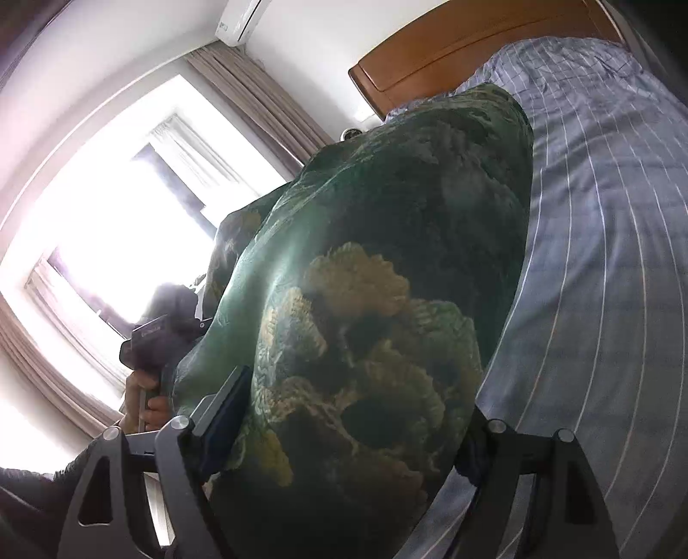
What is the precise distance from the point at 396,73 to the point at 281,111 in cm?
118.7

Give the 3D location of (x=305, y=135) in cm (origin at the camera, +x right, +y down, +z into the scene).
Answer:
(-29.6, -144.7, 203.6)

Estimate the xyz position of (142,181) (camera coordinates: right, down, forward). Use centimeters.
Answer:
(-215.0, -128.0, 210.3)

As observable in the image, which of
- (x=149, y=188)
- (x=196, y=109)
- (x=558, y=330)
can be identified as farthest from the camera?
(x=149, y=188)

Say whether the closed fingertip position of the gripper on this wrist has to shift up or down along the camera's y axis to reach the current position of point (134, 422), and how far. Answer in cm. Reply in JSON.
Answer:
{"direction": "down", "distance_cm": 11.8}

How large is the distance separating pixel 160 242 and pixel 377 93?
2494 mm

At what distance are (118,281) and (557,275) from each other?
3.141 meters

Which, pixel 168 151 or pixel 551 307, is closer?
pixel 551 307

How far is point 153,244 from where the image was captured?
2285 millimetres

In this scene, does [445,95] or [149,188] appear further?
[149,188]

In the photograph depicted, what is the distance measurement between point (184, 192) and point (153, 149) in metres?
0.714

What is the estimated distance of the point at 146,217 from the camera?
2203 millimetres

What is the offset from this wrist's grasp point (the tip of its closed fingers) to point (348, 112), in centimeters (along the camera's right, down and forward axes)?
(8.0, -157.0, 167.4)

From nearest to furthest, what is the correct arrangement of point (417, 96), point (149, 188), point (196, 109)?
1. point (417, 96)
2. point (196, 109)
3. point (149, 188)

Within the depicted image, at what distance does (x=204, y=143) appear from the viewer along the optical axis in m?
2.266

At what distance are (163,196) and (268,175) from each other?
1.250 m

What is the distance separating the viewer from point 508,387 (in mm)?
161

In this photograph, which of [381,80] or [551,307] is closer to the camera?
[551,307]

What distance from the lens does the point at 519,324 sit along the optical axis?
0.187 m

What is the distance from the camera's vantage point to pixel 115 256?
79.81 inches

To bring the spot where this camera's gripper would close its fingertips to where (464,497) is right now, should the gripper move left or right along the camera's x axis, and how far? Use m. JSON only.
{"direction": "right", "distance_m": 0.085}

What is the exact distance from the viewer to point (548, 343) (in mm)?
154

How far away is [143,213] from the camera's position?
2.178m

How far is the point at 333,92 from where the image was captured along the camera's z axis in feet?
5.517

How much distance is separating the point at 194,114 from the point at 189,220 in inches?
46.52

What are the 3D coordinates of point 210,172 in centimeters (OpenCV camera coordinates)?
(-137.7, -135.1, 239.1)

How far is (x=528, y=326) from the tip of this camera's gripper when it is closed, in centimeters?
16.4
